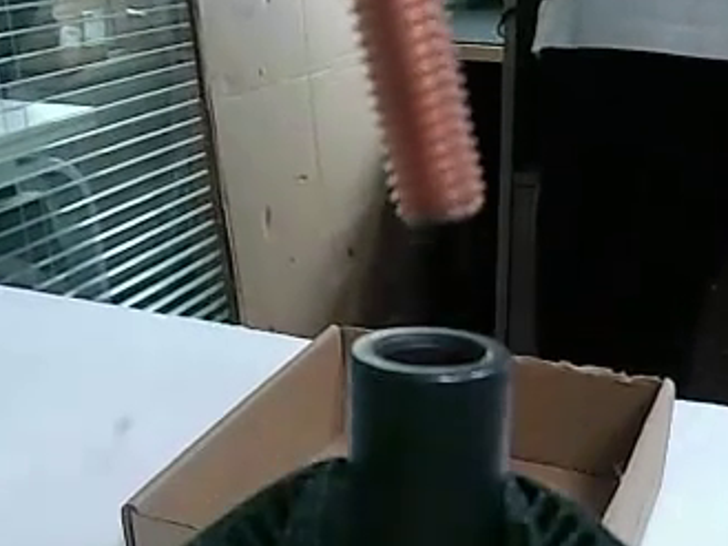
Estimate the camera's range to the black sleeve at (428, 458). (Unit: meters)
0.13 m.
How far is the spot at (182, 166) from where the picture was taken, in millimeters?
1207 mm.
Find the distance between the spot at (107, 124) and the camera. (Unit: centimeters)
113 cm.
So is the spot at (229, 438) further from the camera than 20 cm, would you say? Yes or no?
Yes.
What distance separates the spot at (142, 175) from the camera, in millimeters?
1174 mm.
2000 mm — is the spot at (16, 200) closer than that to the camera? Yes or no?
Yes.
